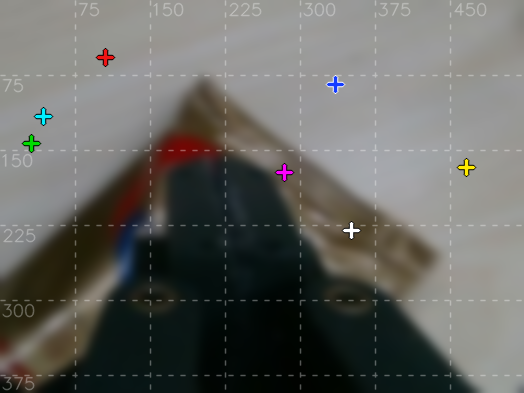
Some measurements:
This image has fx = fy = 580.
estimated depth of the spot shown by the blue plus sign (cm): 23.2
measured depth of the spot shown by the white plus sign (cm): 19.9
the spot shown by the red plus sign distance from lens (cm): 22.8
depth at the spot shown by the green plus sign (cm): 20.9
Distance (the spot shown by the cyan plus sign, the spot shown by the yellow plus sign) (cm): 15.8
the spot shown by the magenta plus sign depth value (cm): 20.3
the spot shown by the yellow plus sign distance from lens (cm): 22.2
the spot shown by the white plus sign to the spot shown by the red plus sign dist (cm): 11.8
